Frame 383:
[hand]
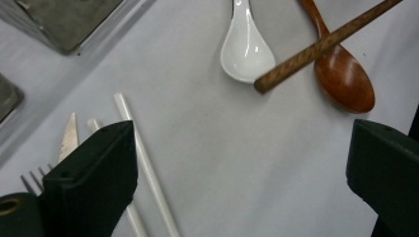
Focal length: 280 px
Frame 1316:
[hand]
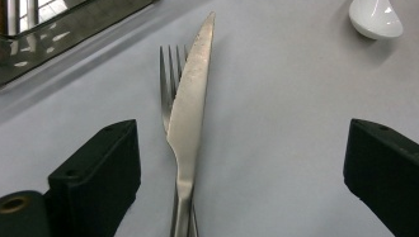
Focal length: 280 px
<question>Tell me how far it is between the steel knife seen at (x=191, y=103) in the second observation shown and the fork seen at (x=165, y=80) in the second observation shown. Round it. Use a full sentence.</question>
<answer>The real-world distance between the steel knife seen at (x=191, y=103) in the second observation shown and the fork seen at (x=165, y=80) in the second observation shown is approximately 3 centimeters.</answer>
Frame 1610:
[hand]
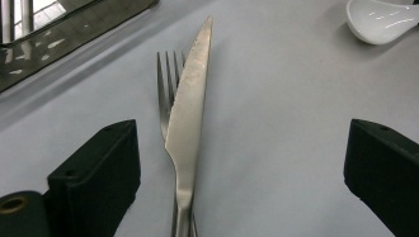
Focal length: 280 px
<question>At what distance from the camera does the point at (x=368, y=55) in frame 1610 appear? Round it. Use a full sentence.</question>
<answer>The point at (x=368, y=55) in frame 1610 is at a depth of 22 centimeters.</answer>
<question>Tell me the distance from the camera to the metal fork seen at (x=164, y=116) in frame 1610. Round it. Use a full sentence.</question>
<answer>From where the picture was taken, the metal fork seen at (x=164, y=116) in frame 1610 is about 19 centimeters away.</answer>
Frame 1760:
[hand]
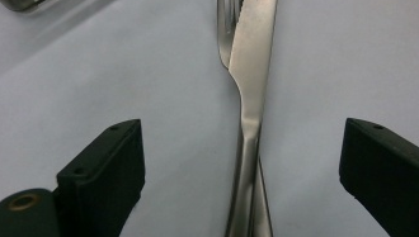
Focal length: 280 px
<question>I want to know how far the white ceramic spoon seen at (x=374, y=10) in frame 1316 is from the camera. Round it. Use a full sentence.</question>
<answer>The distance from the camera to the white ceramic spoon seen at (x=374, y=10) in frame 1316 comes out to 22 centimeters.</answer>
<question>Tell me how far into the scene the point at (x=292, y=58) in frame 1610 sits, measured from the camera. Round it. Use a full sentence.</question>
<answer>The point at (x=292, y=58) in frame 1610 appears at a camera distance of 21 centimeters.</answer>
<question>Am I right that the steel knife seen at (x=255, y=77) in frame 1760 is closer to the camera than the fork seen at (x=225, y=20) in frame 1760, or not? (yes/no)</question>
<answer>yes</answer>
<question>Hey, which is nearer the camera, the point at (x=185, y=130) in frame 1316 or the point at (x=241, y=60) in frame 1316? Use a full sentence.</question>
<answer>Between the point at (x=185, y=130) in frame 1316 and the point at (x=241, y=60) in frame 1316, the one that comes first in depth is the point at (x=185, y=130) in frame 1316.</answer>
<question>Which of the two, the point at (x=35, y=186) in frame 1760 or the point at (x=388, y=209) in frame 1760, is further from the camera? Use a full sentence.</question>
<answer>Comparing how far the point at (x=35, y=186) in frame 1760 and the point at (x=388, y=209) in frame 1760 are from the camera, the farther is the point at (x=35, y=186) in frame 1760.</answer>
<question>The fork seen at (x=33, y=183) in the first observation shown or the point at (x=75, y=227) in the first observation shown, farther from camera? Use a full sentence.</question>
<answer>Measured from the camera, the farther of the fork seen at (x=33, y=183) in the first observation shown and the point at (x=75, y=227) in the first observation shown is the fork seen at (x=33, y=183) in the first observation shown.</answer>
